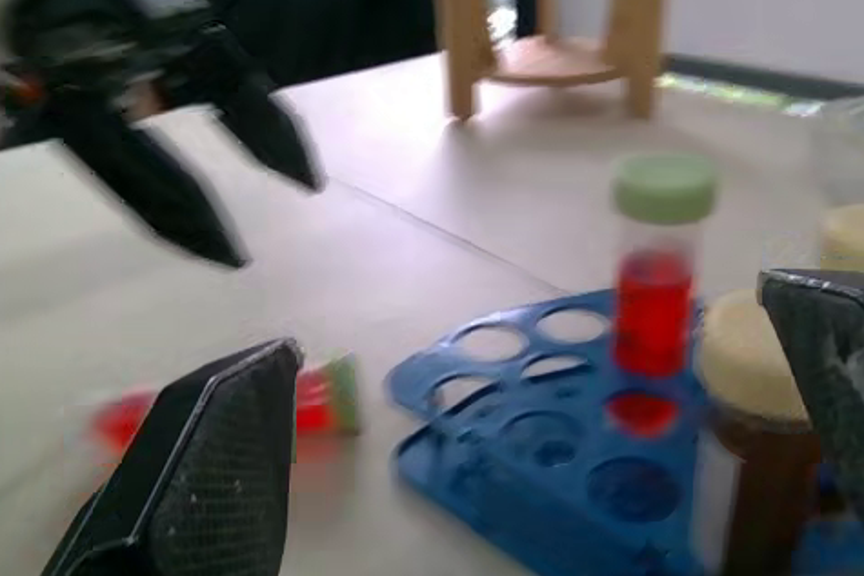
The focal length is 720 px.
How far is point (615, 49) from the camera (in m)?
0.66
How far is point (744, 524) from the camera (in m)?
0.19
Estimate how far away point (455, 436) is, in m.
0.25
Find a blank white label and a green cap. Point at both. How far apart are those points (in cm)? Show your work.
Blank white label: pixel (715, 491), depth ≈ 19.0 cm
Green cap: pixel (659, 189), depth ≈ 23.9 cm
Offset across the image ≈ 8.9 cm
Depth offset = 23.9 - 19.0 = 4.9 cm
Distance = √(offset across the image² + depth offset²) = √(8.9² + 4.9²) = 10.2 cm
